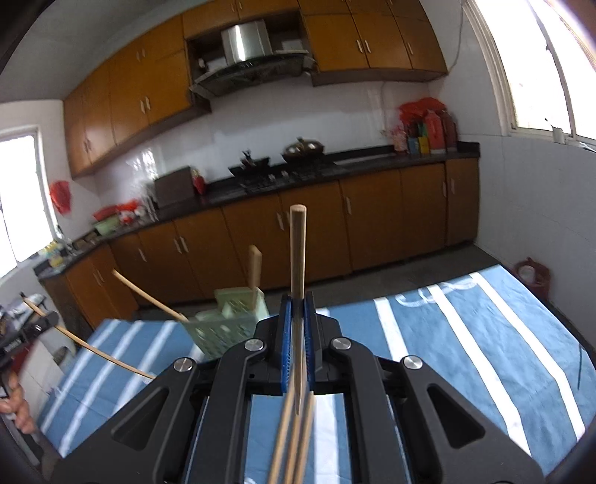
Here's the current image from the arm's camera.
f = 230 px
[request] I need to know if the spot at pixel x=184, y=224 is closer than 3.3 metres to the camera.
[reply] Yes.
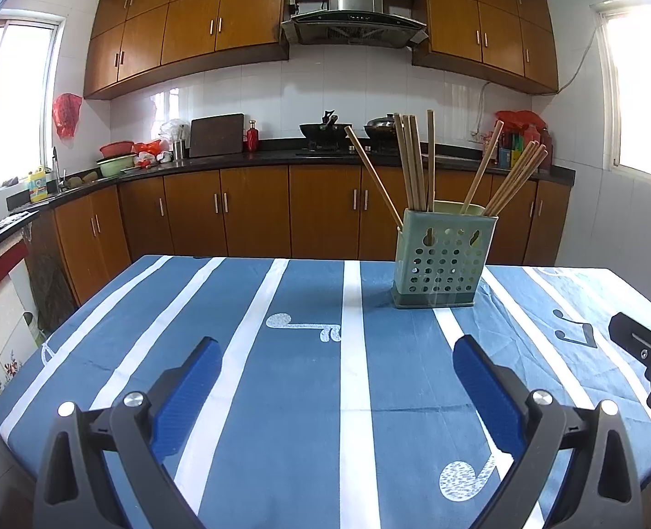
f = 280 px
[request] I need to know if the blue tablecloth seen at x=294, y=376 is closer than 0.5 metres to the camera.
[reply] Yes.
